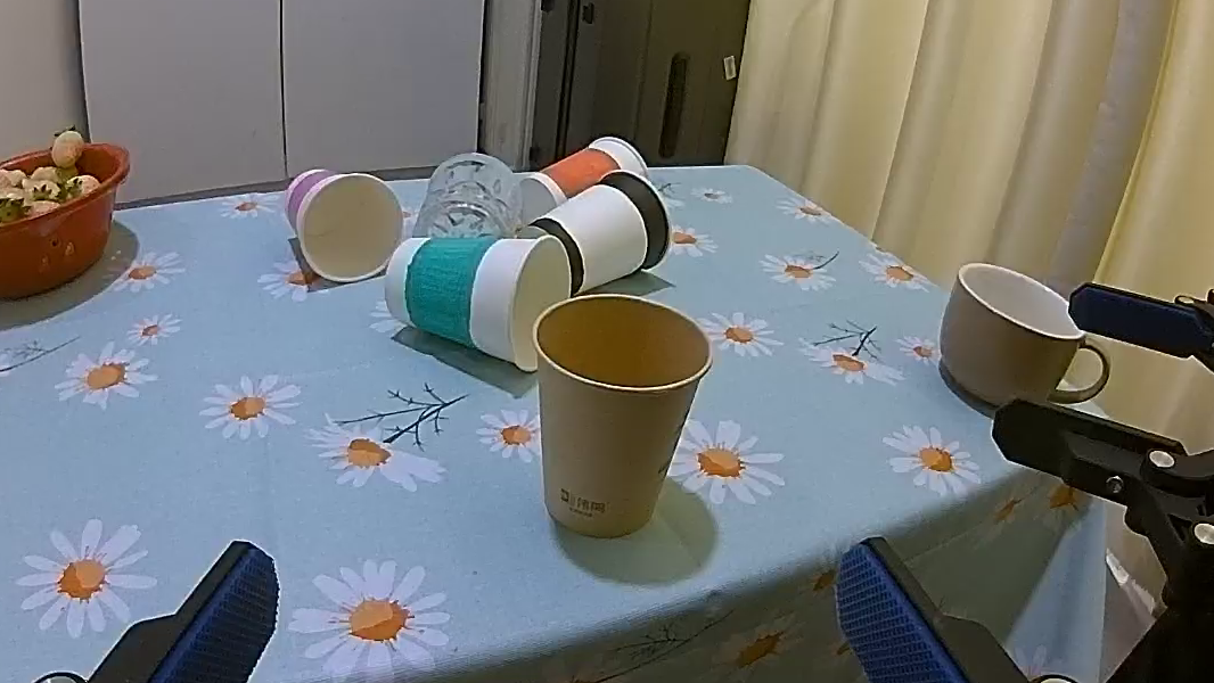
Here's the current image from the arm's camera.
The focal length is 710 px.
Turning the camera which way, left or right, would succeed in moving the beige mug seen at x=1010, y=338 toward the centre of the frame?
right
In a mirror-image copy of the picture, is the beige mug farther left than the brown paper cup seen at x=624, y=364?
yes
